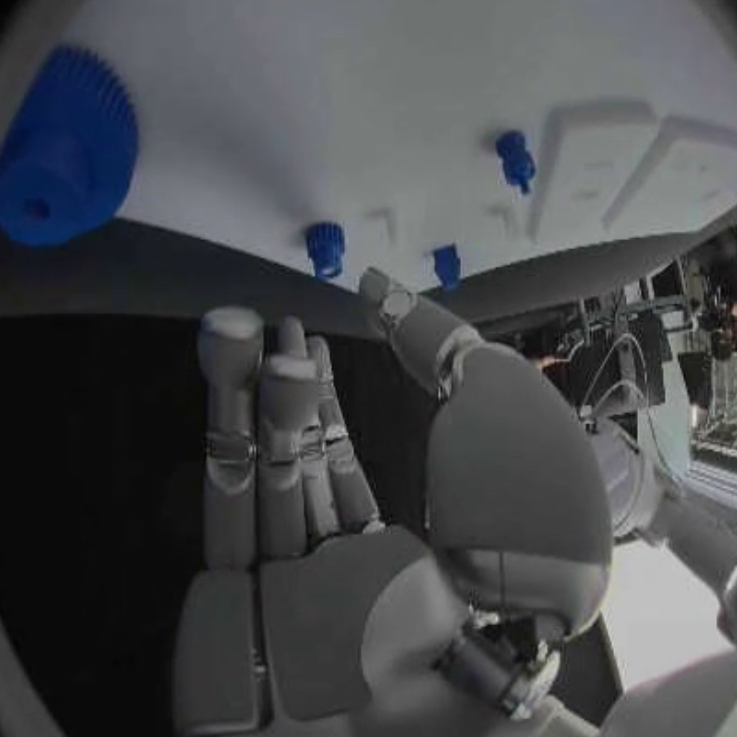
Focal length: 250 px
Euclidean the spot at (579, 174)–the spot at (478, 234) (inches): 3
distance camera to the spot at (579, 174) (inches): 3
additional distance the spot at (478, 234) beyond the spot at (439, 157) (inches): 3
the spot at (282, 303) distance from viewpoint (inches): 10
